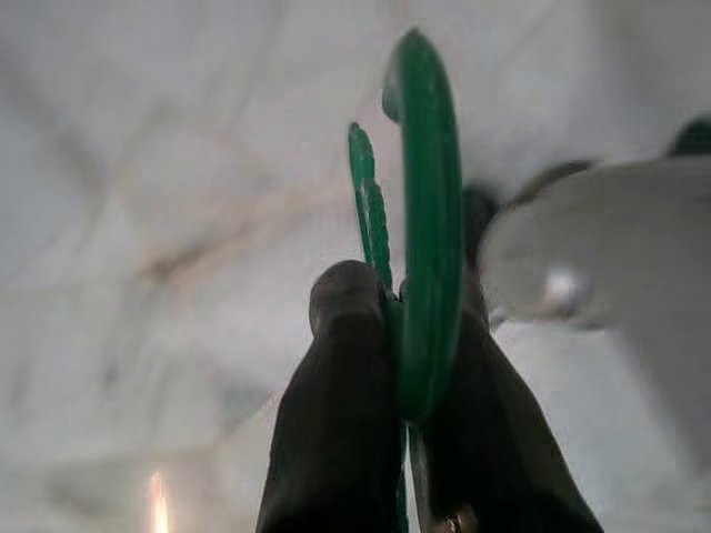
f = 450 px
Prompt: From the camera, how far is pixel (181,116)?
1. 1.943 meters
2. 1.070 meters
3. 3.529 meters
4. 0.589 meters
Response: 4

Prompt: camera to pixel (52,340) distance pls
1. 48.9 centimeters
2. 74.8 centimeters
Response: 2

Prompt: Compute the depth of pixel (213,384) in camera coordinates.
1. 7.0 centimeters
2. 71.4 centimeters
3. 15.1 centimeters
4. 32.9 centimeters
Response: 2

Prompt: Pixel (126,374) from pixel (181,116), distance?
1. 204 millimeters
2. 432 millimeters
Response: 2

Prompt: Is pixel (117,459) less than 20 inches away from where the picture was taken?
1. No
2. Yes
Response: 1

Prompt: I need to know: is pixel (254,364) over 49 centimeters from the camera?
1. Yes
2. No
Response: 1

